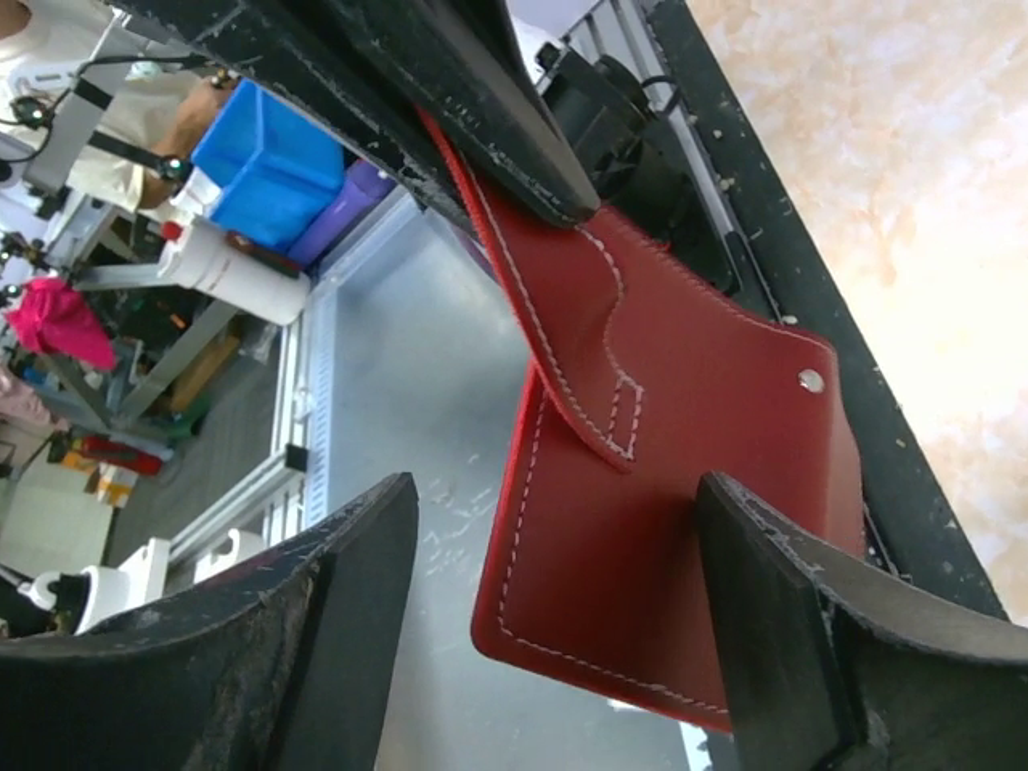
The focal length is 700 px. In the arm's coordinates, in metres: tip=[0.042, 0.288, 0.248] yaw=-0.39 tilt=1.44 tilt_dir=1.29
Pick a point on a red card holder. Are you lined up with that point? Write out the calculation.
Red card holder: at (677, 392)
Going straight down, the gripper lands at: (903, 644)
Gap right in the image ≈ 0.030 m (measured parallel to the ground, though from here the point appears left of the landing spot)
Gap up in the image ≈ 0.013 m
Image right, in the arm's axes = (cos(yaw), sin(yaw)) = (cos(-0.39), sin(-0.39)) = (0.925, -0.380)
Image up, in the arm's axes = (-sin(yaw), cos(yaw)) = (0.380, 0.925)
Move = gap right × image right + gap up × image up = 0.030 × (0.925, -0.380) + 0.013 × (0.380, 0.925) = (0.033, 0.001) m
Target = tip + move = (0.042, 0.288) + (0.033, 0.001) = (0.075, 0.289) m
Length of the move = √(0.033² + 0.001²) = 0.033 m
Lined up (within 0.02 m)? 0.033 ≥ 0.02, so no
